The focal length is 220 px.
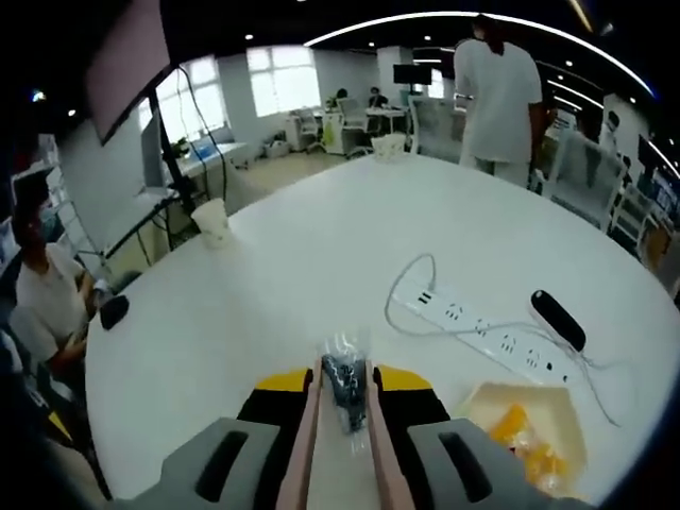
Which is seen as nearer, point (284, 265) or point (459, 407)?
point (459, 407)

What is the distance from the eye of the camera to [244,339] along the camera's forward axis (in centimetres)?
25.3

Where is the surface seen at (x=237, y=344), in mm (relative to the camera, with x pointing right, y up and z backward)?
(-133, -102, -248)

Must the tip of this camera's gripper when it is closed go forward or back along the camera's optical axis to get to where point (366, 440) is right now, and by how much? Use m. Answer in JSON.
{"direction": "forward", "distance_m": 0.031}

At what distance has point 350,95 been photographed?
449.2cm

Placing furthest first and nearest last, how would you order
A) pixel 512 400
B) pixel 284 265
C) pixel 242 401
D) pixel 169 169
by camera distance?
pixel 169 169 → pixel 284 265 → pixel 242 401 → pixel 512 400

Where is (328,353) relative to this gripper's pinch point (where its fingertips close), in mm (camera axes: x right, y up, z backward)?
(-21, -5, -15)

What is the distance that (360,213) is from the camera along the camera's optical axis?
45.0 centimetres

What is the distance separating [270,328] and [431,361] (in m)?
0.19

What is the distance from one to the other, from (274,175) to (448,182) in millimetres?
3154

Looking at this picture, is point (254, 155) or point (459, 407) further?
point (254, 155)

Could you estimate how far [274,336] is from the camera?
0.26m

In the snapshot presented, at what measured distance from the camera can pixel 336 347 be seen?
0.14 m

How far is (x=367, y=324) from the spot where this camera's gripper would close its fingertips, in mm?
132

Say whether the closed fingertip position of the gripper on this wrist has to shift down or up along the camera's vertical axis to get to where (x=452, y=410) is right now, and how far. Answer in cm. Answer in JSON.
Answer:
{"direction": "down", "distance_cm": 8.8}

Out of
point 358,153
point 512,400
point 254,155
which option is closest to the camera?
point 512,400

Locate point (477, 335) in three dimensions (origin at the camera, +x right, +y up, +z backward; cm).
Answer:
(15.8, -8.5, -22.3)

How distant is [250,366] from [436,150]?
1.64 meters

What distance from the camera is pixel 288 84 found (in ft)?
11.95

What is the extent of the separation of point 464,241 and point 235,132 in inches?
186.07

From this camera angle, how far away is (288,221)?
0.45m

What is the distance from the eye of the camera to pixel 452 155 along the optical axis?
4.220 feet

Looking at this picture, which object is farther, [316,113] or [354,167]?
[316,113]

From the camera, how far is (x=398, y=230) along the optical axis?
39.2 cm

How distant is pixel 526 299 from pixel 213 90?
4991 mm

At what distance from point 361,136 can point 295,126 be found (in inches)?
54.49

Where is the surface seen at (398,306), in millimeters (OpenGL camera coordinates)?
(68, -54, -271)
